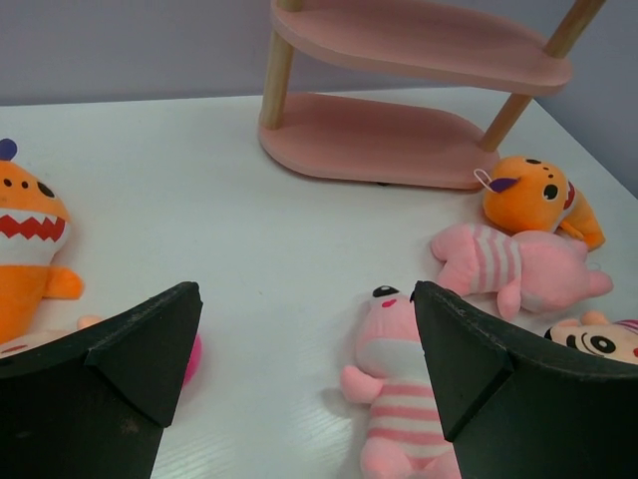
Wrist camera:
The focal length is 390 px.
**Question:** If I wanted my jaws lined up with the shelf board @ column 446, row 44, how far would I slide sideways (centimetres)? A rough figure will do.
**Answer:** 16 cm right

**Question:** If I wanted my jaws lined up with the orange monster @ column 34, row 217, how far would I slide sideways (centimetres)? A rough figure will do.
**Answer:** 26 cm left

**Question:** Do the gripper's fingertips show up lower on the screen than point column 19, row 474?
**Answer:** no

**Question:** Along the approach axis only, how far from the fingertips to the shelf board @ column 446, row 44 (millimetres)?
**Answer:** approx. 394 mm

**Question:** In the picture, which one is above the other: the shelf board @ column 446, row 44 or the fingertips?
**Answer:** the shelf board @ column 446, row 44

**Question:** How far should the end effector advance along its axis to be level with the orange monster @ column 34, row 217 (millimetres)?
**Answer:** approx. 161 mm

